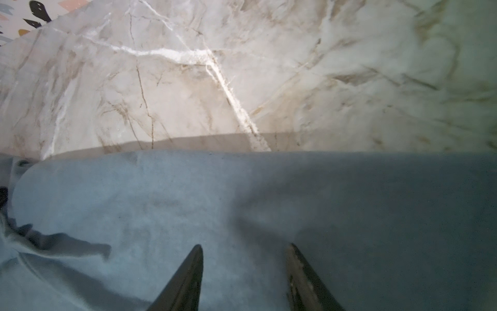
> Fingertips: closer than 20 cm to the grey cloth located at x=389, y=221?
yep
